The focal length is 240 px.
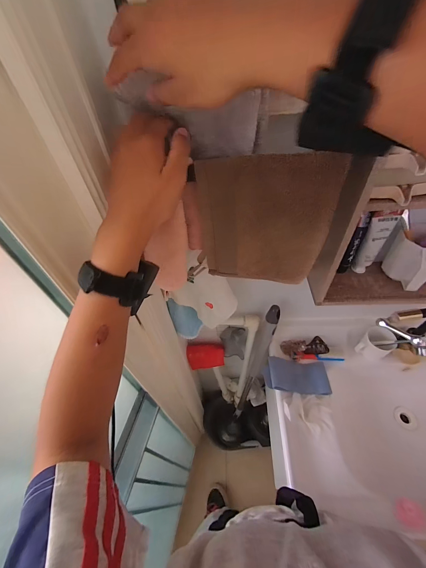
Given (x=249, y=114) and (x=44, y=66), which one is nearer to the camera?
(x=44, y=66)

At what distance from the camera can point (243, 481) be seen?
4.027 ft

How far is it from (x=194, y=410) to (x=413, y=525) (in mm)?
754

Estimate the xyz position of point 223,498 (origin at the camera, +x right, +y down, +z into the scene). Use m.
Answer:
(0.053, 1.028, 1.161)

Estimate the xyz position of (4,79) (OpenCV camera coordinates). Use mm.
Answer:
(-163, -161, 190)

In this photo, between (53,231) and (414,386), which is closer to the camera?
(53,231)

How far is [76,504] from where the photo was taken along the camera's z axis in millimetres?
191

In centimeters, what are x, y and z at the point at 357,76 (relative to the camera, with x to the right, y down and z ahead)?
(7.4, -10.6, 12.4)

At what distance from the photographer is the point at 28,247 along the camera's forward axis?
0.231 meters

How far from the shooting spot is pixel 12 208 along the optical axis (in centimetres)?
21.0

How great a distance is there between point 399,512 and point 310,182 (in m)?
0.689

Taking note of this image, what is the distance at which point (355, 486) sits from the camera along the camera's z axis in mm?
546

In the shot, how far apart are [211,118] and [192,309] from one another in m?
0.449

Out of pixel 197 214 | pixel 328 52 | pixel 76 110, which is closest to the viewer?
pixel 328 52

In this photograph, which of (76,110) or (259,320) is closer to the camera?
(76,110)

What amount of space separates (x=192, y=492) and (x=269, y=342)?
100.8 cm

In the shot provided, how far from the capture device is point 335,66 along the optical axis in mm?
127

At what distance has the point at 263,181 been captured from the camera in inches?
10.91

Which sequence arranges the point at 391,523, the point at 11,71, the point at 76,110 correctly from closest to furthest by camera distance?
the point at 11,71
the point at 76,110
the point at 391,523

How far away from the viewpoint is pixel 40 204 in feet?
0.766

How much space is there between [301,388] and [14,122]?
77.2 cm

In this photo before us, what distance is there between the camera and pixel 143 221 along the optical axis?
0.233 meters

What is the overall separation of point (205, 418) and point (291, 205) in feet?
4.350
